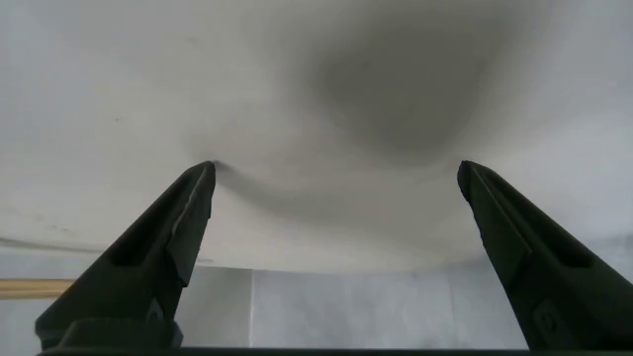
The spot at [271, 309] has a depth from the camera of 89.8 centimeters.
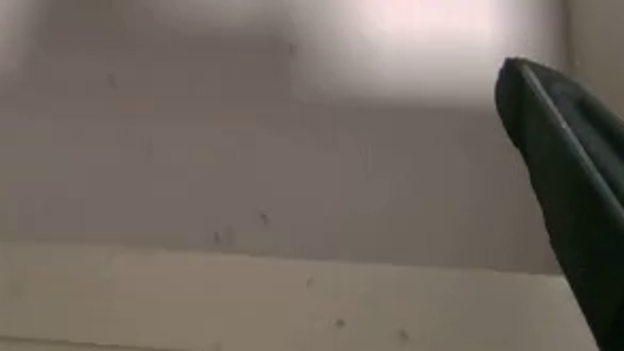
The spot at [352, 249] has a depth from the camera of 32.3 centimeters.
